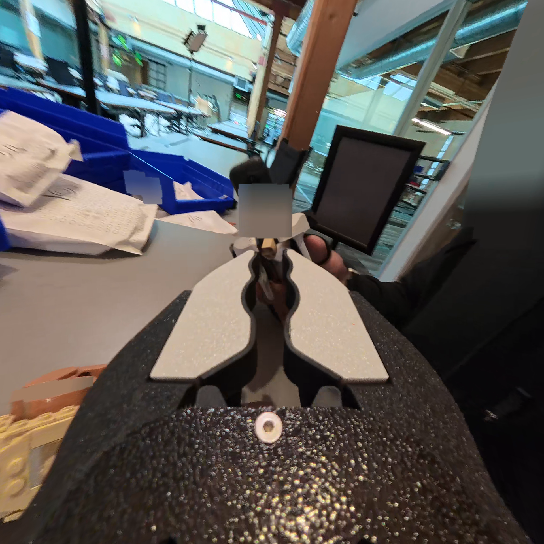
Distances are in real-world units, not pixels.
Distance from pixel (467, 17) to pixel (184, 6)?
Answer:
4.95 m
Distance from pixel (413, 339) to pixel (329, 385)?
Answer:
0.26 m
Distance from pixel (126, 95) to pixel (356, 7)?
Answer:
4.43 m
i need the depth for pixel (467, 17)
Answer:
2.54 m
